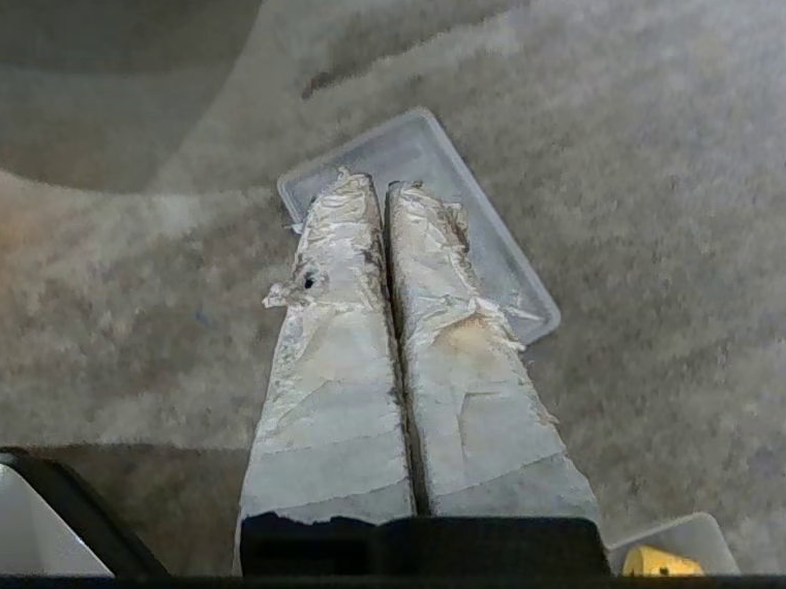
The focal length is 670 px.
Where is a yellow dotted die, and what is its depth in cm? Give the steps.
Position in the image: (647, 559)
Opposite edges: (625, 561), (693, 561)
Apparent size = 693 − 625 = 68 px
Real size ≈ 5.3 cm
Depth = focal length × real size / apparent size = 670 × 5.3 / 68 = 52.2 cm
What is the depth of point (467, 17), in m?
0.767
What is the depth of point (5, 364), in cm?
68.0
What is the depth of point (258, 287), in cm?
68.6
